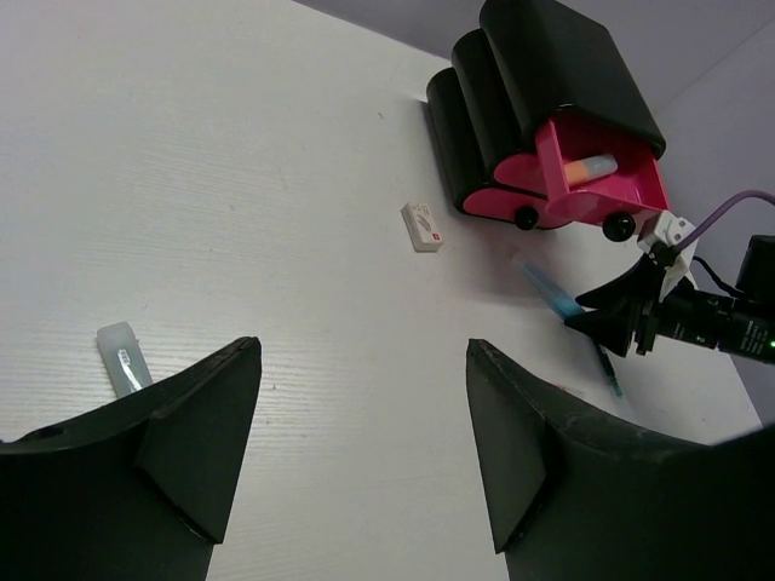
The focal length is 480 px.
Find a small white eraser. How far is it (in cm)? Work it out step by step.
Pixel: (420, 224)
Endpoints: (414, 203), (431, 251)
Size in pixels = sqrt((431 - 414)**2 + (251 - 203)**2) = 51 px
Actual size ~ 5.7 cm
Depth = focal length * actual size / size in pixels = 480 * 5.7 / 51 = 53.6 cm
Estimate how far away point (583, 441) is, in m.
0.069
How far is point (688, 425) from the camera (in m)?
0.618
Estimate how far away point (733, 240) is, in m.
0.806
